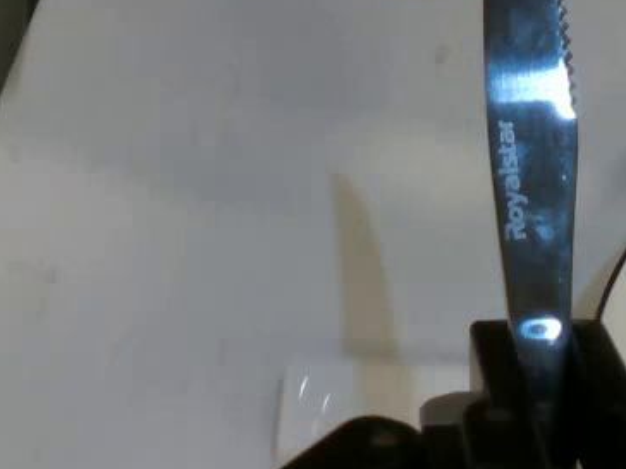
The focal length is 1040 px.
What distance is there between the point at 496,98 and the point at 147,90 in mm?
239

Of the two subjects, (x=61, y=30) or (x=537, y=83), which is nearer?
(x=537, y=83)

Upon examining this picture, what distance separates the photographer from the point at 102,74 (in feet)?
1.296

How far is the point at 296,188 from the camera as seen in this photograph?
368 mm

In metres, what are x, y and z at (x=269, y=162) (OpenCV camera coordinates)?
(-0.016, -0.026, 0.372)

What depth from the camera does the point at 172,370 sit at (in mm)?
350

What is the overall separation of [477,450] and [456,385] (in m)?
0.195

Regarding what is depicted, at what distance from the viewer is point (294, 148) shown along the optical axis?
1.224ft

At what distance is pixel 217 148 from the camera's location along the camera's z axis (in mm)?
377

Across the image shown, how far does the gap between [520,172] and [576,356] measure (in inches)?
1.25

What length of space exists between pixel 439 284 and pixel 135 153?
121mm

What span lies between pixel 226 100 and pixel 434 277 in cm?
10.3

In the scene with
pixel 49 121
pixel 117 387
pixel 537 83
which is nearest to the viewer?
pixel 537 83

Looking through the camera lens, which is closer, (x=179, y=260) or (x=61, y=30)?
(x=179, y=260)

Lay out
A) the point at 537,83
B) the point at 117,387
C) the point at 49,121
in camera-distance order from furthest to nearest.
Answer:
the point at 49,121
the point at 117,387
the point at 537,83

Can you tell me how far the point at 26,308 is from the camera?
1.198ft

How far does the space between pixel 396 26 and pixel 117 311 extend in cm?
14.5

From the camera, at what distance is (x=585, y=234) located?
1.134 ft

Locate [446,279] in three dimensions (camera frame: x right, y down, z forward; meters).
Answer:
(0.045, 0.015, 0.348)

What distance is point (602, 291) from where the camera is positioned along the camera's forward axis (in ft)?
1.112

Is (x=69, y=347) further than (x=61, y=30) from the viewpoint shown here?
No

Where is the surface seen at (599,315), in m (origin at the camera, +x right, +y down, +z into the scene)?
(0.086, 0.024, 0.311)

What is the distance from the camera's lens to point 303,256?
1.174 feet
